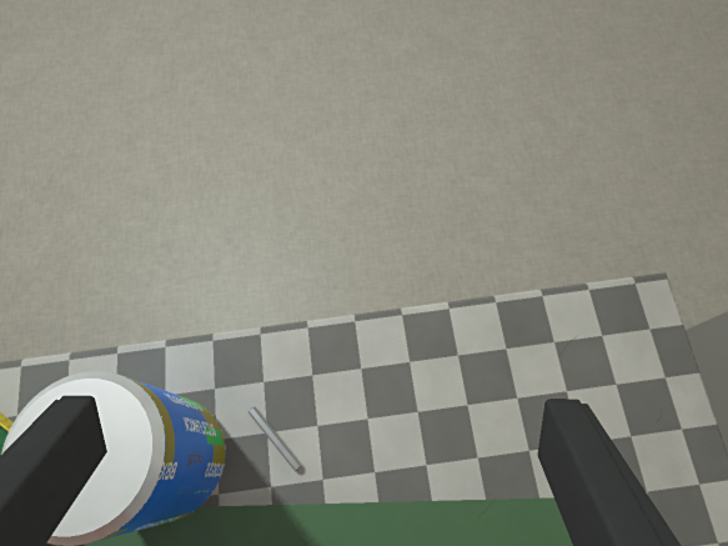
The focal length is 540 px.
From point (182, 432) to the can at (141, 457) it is 0.1 feet.
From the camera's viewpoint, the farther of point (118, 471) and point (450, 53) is point (450, 53).
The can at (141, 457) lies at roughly 0.8 feet from the camera.
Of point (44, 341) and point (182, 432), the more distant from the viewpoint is point (44, 341).
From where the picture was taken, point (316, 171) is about 4.4 feet away.
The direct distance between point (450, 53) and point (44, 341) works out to 4.0 feet.
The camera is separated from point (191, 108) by 4.6 feet.
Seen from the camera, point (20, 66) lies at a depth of 4.8 feet.
